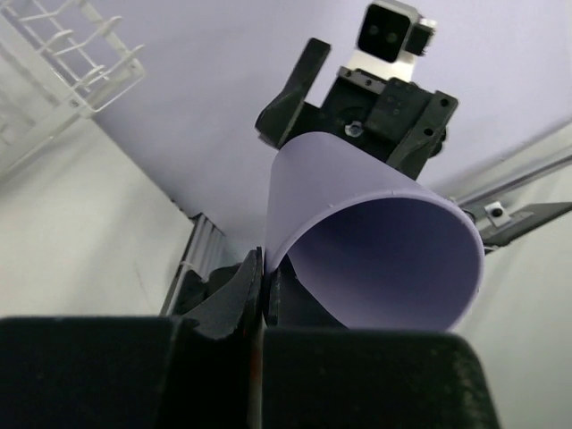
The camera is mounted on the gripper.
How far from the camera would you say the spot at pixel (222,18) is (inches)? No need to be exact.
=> 25 inches
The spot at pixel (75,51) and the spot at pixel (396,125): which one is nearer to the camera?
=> the spot at pixel (396,125)
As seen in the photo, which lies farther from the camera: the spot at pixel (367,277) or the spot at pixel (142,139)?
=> the spot at pixel (142,139)
